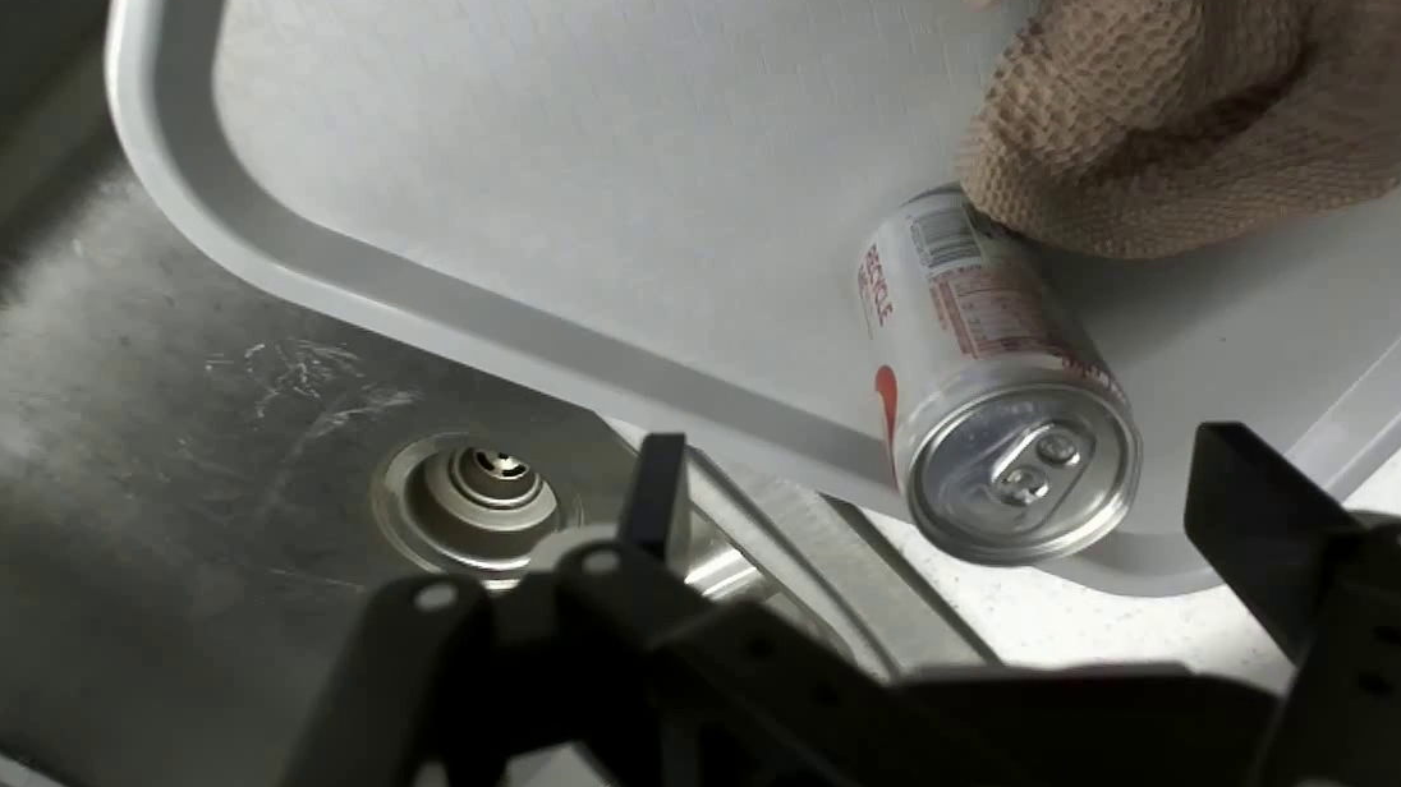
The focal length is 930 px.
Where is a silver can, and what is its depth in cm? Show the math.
Position in the image: (1006, 377)
Edges: (882, 417), (1088, 340)
Apparent size = √((1088 − 882)² + (417 − 340)²) = 220 px
True size ≈ 5.1 cm
Distance = focal length × true size ÷ apparent size = 930 × 5.1 ÷ 220 = 21.6 cm
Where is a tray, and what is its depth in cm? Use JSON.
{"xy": [577, 128], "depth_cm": 27.2}
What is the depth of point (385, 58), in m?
0.26
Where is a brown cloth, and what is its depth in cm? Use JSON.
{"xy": [1204, 77], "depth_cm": 22.6}
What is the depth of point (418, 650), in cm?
9.7
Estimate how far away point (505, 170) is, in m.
0.28
